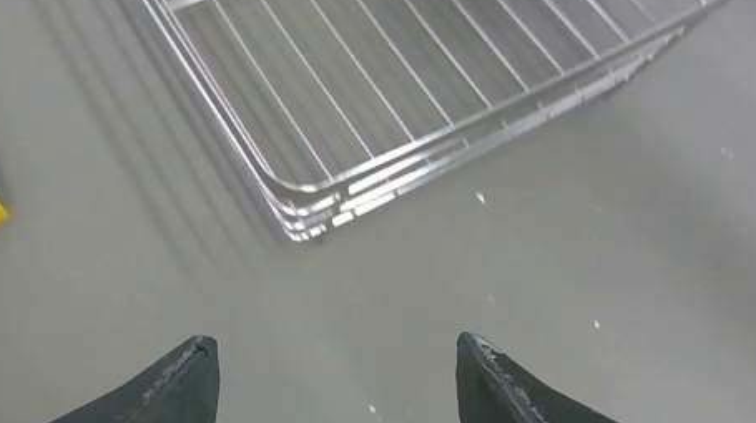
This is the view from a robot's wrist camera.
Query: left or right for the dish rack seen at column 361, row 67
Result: The dish rack seen at column 361, row 67? right.
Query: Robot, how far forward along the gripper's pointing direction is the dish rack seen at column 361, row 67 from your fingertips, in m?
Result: 0.319 metres forward.
